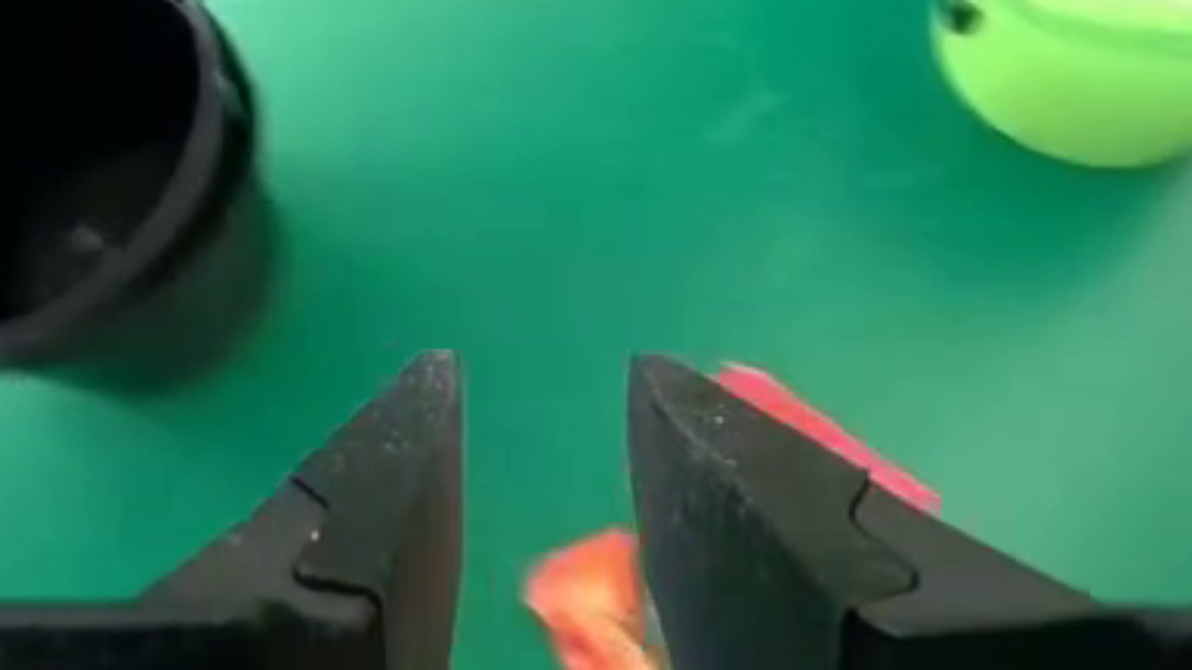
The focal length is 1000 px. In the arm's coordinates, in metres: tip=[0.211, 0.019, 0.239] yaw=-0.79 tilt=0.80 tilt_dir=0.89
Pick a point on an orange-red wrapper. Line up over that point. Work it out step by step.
Orange-red wrapper: at (597, 622)
Spot straight below the gripper: (571, 595)
Error right in the picture ≈ 0.008 m
Error up in the picture ≈ -0.008 m
Picture right, in the arm's axes = (cos(yaw), sin(yaw)) = (cos(-0.79), sin(-0.79)) = (0.704, -0.710)
Picture up, in the arm's axes = (-sin(yaw), cos(yaw)) = (0.710, 0.704)
Move = error right · picture right + error up · picture up = 0.008 · (0.704, -0.710) + (-0.008) · (0.710, 0.704) = (0.000, -0.011) m
Goal = tip + move = (0.211, 0.019) + (0.000, -0.011) = (0.211, 0.008) m
Length of the move = √(0.000² + (-0.011)²) = 0.011 m
Lined up before moving (within 0.02 m)? 0.011 < 0.02, so yes
